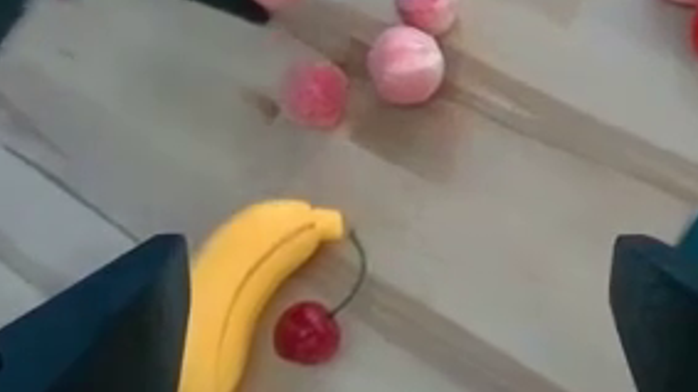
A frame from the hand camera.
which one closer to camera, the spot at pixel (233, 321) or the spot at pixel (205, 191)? the spot at pixel (233, 321)
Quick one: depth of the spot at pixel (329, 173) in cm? 35.0 cm
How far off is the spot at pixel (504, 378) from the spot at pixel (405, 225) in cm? 7.1 cm
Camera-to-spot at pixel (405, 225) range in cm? 33.3 cm
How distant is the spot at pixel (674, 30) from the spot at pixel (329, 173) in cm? 15.6 cm
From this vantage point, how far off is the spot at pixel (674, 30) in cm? 32.8 cm
